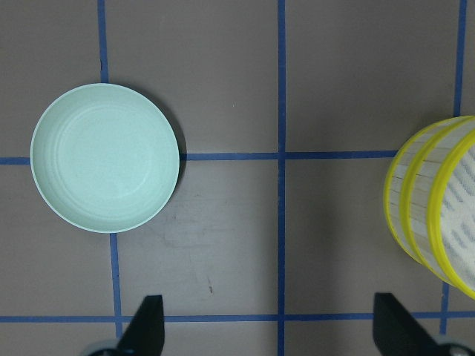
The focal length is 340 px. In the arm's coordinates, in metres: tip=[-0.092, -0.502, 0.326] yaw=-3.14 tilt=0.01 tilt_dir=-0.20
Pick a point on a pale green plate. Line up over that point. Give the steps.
Pale green plate: pixel (105, 152)
Going straight down, the gripper lands at: (251, 195)
Error right in the image ≈ -0.204 m
Error up in the image ≈ 0.063 m
Image right, in the arm's axes = (cos(yaw), sin(yaw)) = (cos(-3.14), sin(-3.14)) = (-1.000, -0.002)
Image up, in the arm's axes = (-sin(yaw), cos(yaw)) = (0.002, -1.000)
Move = error right × image right + error up × image up = -0.204 × (-1.000, -0.002) + 0.063 × (0.002, -1.000) = (0.204, -0.063) m
Goal = tip + move = (-0.092, -0.502) + (0.204, -0.063) = (0.112, -0.565) m
Distance to move = √(0.204² + (-0.063)²) = 0.214 m
Lined up to begin with (within 0.02 m)? 0.214 ≥ 0.02, so no
